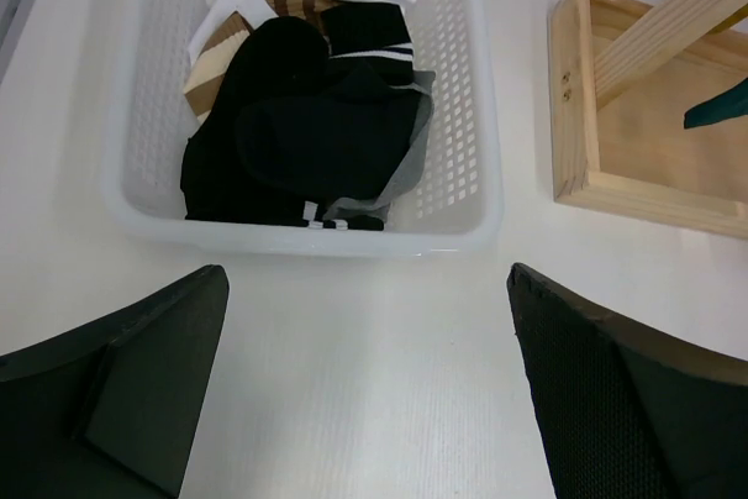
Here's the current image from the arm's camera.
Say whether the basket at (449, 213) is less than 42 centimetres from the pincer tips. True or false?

true

